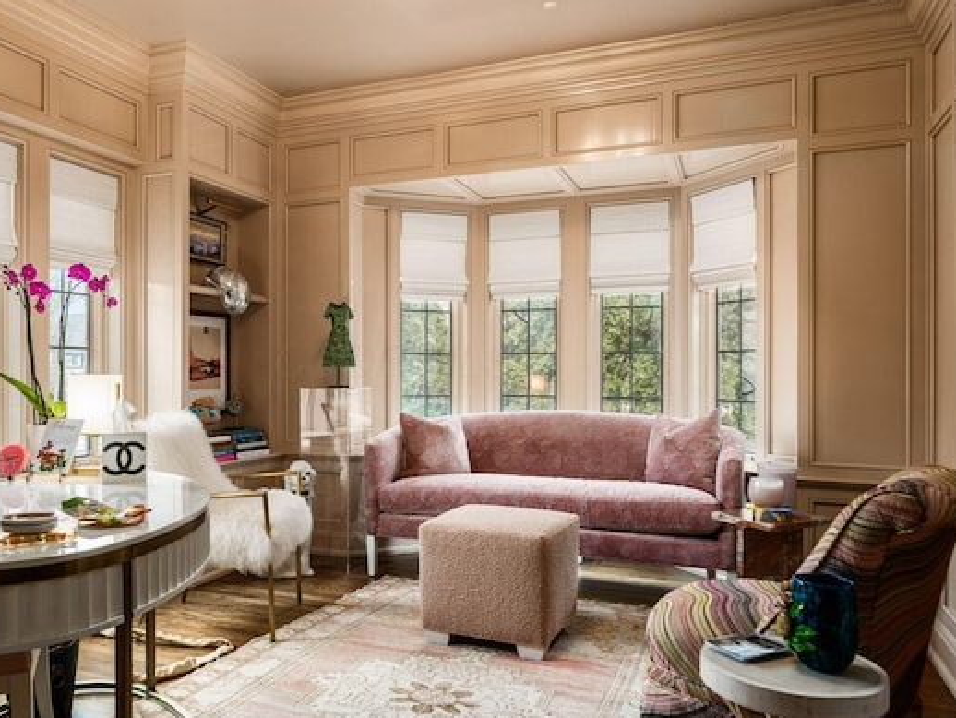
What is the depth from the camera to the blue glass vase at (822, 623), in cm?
168.5
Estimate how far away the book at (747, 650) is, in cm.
182.1
